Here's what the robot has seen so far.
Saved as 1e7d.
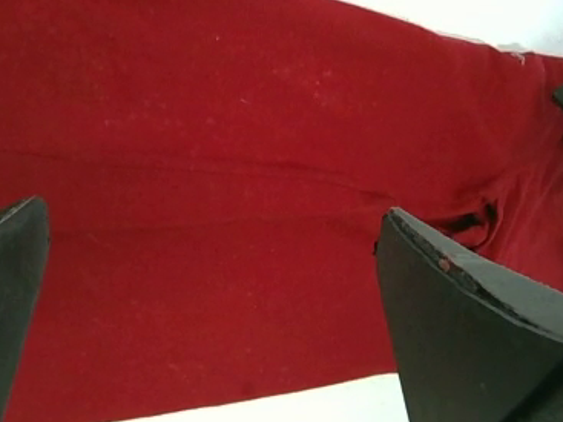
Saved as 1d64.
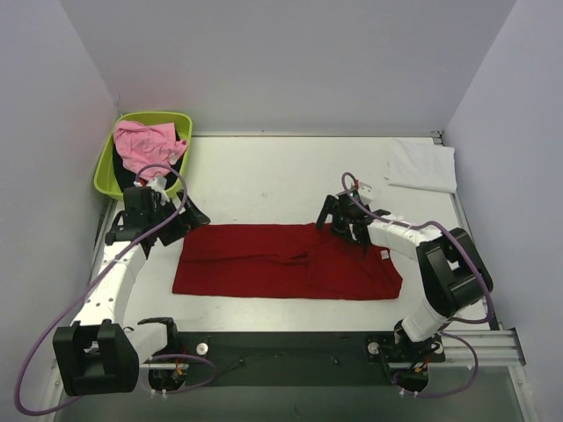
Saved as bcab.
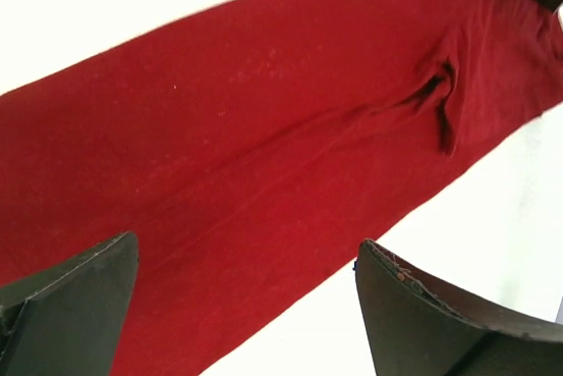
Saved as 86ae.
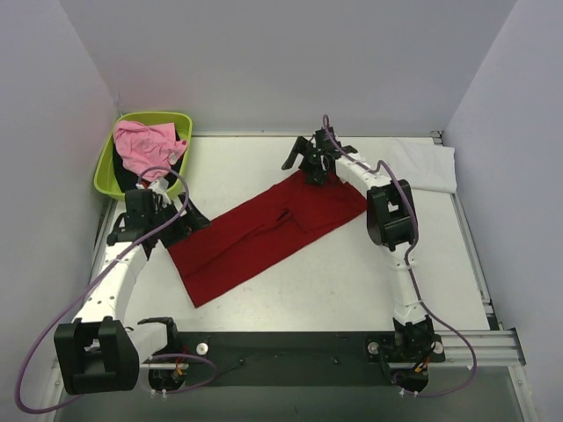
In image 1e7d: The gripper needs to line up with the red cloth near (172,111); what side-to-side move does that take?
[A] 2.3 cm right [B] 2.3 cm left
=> B
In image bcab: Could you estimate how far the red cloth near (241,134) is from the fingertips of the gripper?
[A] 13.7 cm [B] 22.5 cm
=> A
